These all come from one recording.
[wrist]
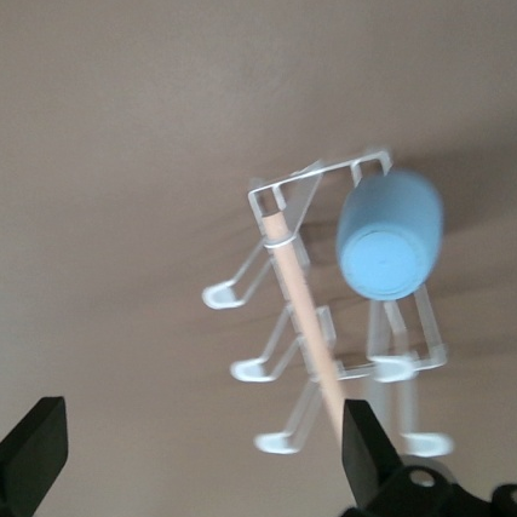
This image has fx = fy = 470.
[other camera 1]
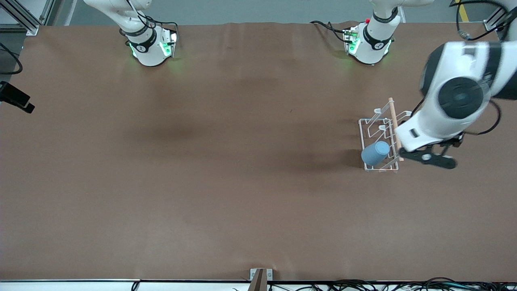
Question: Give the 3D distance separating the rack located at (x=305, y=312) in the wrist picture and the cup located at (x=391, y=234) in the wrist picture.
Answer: 7.2 centimeters

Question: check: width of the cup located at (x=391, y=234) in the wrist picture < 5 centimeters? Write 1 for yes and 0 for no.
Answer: 0

